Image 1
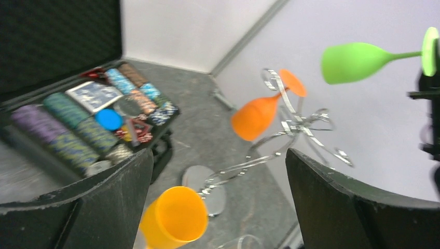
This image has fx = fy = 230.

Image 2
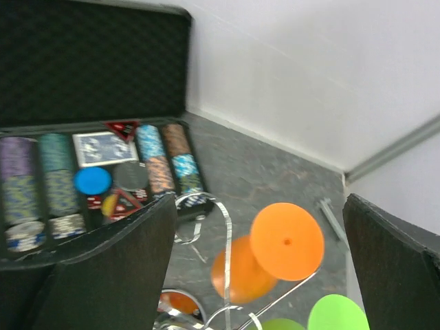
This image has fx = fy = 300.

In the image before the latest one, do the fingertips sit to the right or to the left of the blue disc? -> right
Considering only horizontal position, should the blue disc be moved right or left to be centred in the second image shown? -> right
